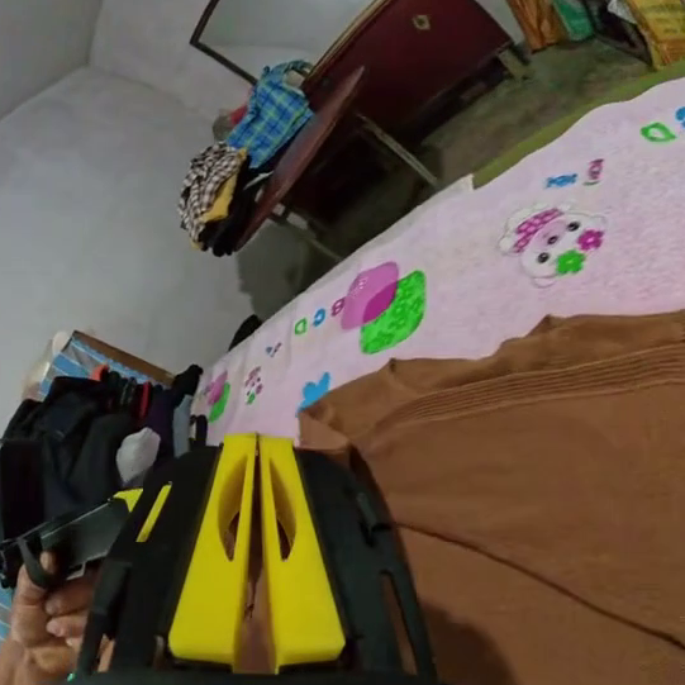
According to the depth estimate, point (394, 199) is 2.18 m from the camera.
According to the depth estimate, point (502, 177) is 0.44 m from the camera.
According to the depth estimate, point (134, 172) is 2.15 m from the camera.
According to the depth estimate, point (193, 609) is 0.05 m from the camera.
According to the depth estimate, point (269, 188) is 1.64 m from the camera.
